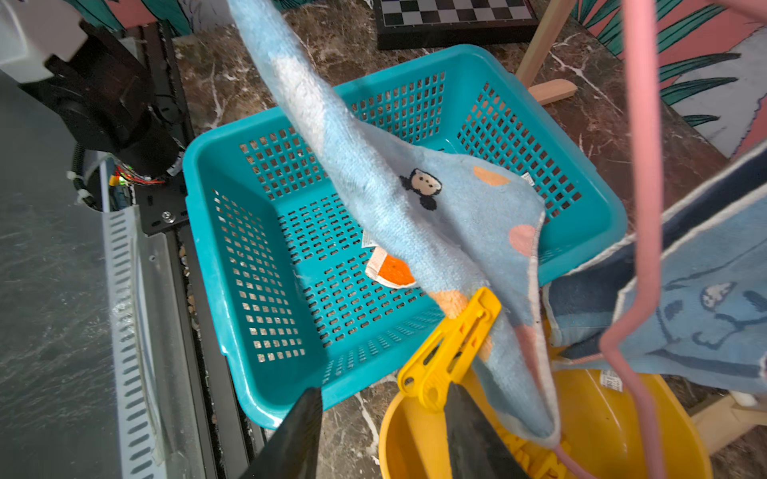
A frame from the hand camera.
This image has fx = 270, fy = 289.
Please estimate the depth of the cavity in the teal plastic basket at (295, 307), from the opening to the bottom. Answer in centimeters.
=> 10.5
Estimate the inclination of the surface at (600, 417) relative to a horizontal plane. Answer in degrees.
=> 2
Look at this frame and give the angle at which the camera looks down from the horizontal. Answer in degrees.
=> 66
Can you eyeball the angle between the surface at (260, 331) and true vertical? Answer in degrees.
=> 13
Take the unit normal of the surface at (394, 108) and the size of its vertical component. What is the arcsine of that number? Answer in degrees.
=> 10
